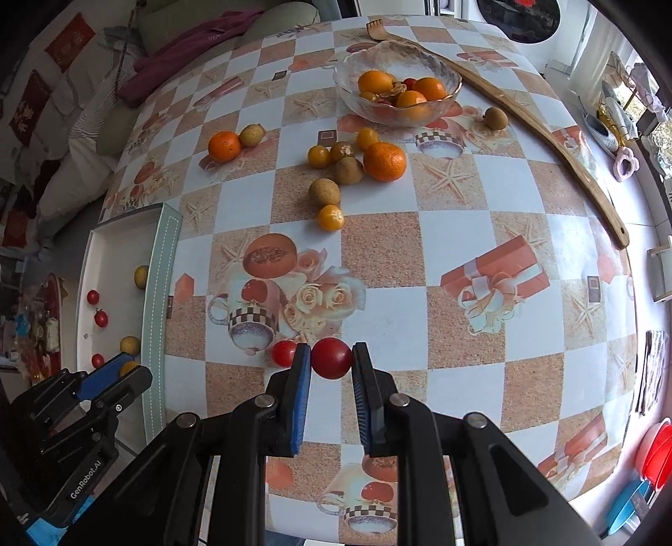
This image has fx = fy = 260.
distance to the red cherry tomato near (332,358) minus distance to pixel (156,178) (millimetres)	-182
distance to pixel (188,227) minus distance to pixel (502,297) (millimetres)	83
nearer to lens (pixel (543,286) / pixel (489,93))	pixel (543,286)
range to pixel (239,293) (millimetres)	224
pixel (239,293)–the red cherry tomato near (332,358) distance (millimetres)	141
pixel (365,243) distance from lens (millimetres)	207
